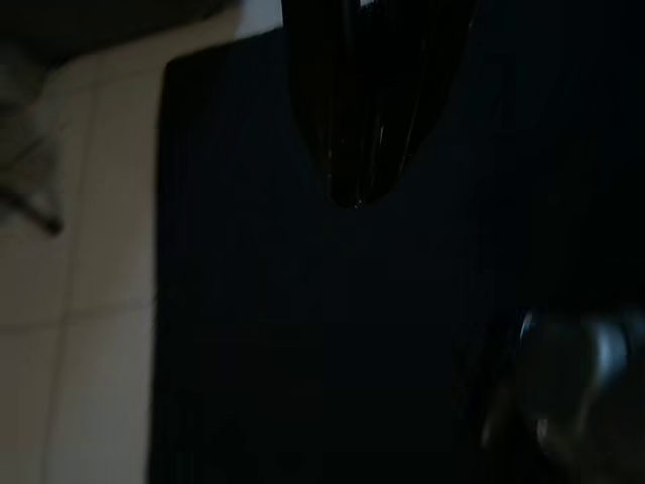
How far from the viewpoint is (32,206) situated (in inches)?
33.35

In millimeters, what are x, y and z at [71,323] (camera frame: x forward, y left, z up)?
(761, 486, -147)

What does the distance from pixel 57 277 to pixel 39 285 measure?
0.142 ft

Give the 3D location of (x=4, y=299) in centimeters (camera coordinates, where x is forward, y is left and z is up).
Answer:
(80.7, 65.2, -10.9)

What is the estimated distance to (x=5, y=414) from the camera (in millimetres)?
736

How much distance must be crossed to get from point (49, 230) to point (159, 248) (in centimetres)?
26.9

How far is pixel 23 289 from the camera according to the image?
0.81 meters

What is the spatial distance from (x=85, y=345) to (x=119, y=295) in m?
0.11

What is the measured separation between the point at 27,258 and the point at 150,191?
30.2cm

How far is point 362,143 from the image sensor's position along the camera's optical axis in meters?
0.08

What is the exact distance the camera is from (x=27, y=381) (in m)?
0.75

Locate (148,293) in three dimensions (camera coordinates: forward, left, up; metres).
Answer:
(0.736, 0.324, -0.087)

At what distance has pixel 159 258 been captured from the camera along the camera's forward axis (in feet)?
2.47

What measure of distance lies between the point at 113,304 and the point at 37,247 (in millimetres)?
234

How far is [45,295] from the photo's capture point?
78.7cm

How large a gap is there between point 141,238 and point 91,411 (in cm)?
32.3

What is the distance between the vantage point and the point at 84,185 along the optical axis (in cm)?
84.7

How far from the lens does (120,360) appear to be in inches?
28.29
